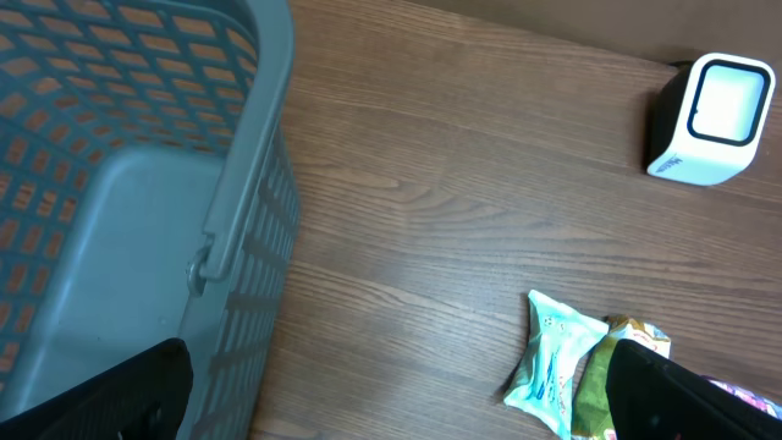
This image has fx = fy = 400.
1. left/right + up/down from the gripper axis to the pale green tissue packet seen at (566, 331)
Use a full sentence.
To center the pale green tissue packet seen at (566, 331) on the tool axis, the gripper moves 17.8 cm right and 20.8 cm down.
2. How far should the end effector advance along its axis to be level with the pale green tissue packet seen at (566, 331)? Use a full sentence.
Only counting the approach direction, the pale green tissue packet is forward of the fingertip plane by 24.4 cm.
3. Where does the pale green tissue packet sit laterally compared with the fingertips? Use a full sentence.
The sideways correction needed to align the end effector with the pale green tissue packet is 17.8 cm right.
